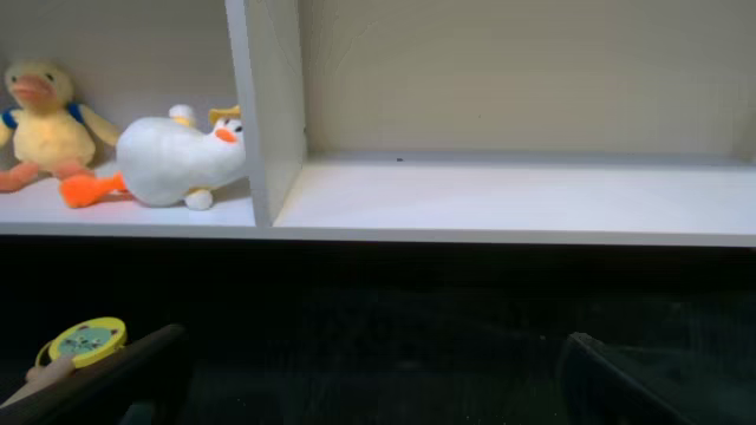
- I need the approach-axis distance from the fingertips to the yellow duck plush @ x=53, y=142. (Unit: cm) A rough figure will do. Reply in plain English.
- For the fingertips to be even with the yellow duck plush @ x=53, y=142, the arm must advance 27 cm.
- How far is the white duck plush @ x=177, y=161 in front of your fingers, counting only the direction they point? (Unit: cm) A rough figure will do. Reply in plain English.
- Along the tool axis, the white duck plush @ x=177, y=161 sits beyond the tool tip by 21 cm.
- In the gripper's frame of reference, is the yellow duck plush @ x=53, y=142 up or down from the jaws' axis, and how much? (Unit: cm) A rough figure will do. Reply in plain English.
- In the gripper's frame, the vertical correction needed to align with the yellow duck plush @ x=53, y=142 is 4 cm down.
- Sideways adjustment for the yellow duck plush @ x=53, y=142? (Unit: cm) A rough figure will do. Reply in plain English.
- The off-center distance of the yellow duck plush @ x=53, y=142 from the gripper centerline is 31 cm to the left.
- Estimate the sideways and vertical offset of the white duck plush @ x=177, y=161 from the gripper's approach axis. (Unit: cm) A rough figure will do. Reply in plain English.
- To line the gripper up with the white duck plush @ x=177, y=161 in its own frame, it should move 16 cm to the left and 3 cm down.
